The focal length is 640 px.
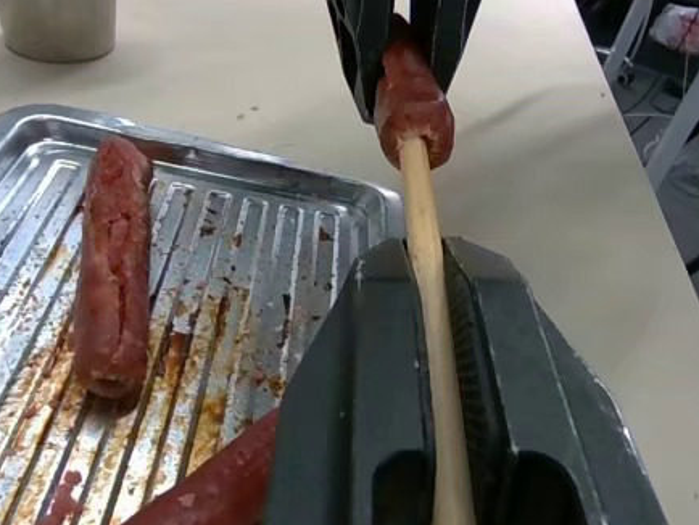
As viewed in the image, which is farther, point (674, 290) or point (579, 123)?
point (579, 123)

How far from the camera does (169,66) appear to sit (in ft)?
0.983

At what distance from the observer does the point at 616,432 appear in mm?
63

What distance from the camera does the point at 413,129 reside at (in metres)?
0.128

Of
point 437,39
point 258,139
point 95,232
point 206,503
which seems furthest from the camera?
point 258,139

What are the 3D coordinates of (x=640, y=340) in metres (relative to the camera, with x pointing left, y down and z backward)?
(-0.097, 0.026, -0.209)

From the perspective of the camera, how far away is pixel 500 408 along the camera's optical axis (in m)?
0.063

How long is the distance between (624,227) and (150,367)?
0.194 metres

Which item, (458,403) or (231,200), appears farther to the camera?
(231,200)

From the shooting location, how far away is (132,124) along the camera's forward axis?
0.232 m

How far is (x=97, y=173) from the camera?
201 millimetres

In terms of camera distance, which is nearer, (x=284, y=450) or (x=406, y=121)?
(x=284, y=450)

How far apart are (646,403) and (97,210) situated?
0.173 m

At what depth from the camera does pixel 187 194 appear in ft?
0.720

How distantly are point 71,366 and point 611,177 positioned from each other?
0.791 feet

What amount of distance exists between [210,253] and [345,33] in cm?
8.2

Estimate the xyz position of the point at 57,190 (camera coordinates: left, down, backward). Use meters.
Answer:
(0.094, -0.023, -0.206)

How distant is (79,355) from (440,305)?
104 mm

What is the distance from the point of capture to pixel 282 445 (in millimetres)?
63

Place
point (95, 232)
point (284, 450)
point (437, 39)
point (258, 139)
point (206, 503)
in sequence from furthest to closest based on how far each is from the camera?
point (258, 139)
point (95, 232)
point (437, 39)
point (206, 503)
point (284, 450)

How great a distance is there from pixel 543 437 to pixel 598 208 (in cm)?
22.9

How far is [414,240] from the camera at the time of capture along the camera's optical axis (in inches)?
3.84

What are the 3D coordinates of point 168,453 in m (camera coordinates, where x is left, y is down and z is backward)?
(0.041, 0.044, -0.149)
